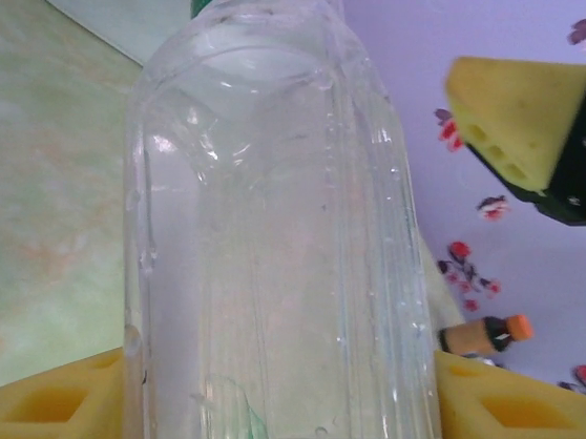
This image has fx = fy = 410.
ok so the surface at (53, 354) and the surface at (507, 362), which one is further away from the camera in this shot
The surface at (507, 362) is more distant.
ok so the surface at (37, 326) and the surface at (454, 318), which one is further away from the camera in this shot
The surface at (454, 318) is more distant.
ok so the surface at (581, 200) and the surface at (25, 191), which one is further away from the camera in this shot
The surface at (25, 191) is more distant.
